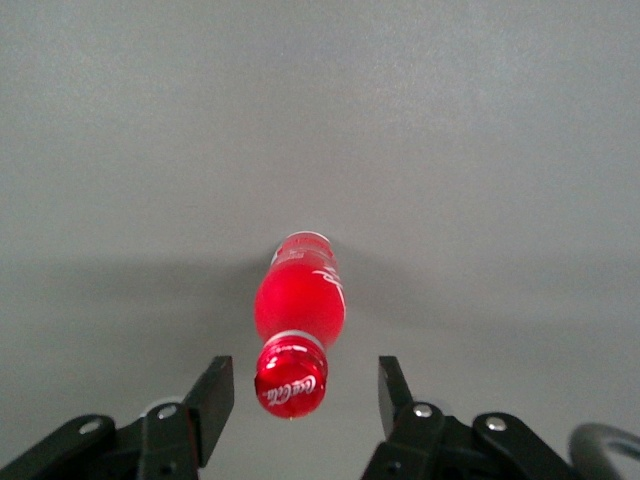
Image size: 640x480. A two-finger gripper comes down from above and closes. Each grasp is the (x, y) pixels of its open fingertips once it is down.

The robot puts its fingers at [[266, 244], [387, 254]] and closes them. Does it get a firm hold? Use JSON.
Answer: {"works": false, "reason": "misses"}

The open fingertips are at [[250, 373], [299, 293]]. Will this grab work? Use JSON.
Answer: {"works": true}

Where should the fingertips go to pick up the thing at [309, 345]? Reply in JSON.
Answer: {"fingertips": [[238, 339], [353, 351]]}

